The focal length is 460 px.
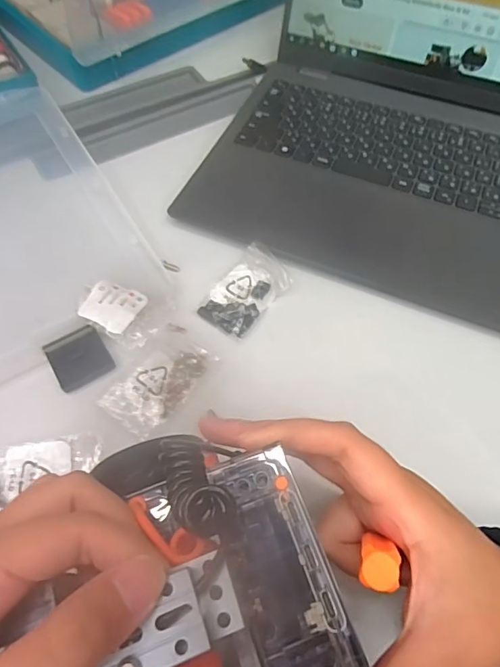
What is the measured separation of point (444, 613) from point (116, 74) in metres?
0.528

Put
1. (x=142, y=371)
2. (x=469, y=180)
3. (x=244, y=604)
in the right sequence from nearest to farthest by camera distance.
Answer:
(x=244, y=604) → (x=142, y=371) → (x=469, y=180)

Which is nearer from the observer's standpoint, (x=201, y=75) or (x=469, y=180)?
(x=469, y=180)

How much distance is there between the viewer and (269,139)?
16.60 inches

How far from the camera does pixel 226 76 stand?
19.75 inches

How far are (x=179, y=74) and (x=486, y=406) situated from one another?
0.445 meters

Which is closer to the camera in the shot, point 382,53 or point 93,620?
point 93,620

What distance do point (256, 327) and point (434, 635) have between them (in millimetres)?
212

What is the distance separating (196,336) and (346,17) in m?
0.349

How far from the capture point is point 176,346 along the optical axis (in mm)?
326

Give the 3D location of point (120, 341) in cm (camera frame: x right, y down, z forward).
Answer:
(-8.9, 0.6, 31.9)

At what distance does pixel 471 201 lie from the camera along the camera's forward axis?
380 mm

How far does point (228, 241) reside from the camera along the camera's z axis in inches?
14.64

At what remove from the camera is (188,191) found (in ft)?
1.288

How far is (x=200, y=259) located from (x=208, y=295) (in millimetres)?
36

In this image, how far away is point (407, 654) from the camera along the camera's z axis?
0.546ft

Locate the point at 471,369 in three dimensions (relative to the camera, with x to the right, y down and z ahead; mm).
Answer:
(148, 24, 308)

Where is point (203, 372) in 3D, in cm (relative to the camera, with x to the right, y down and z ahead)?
(-3.2, 2.7, 31.7)

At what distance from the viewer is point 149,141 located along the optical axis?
44.5cm

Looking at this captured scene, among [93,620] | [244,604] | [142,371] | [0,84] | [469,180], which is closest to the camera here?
[93,620]

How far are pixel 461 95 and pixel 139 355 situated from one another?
389 mm

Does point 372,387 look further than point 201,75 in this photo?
No

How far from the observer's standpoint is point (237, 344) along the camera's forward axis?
1.082 feet
